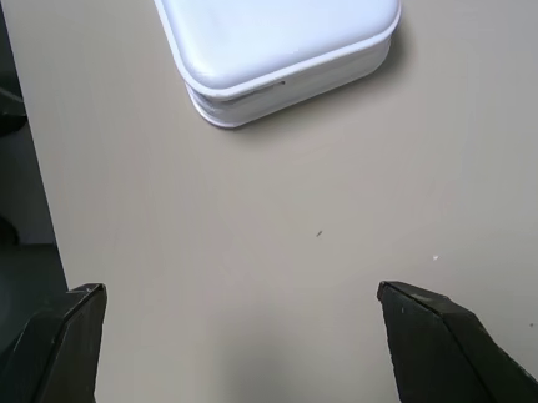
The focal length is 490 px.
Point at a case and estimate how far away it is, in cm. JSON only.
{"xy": [261, 43], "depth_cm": 18.4}
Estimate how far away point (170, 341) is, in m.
0.204
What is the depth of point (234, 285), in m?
0.201
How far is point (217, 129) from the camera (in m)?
0.209
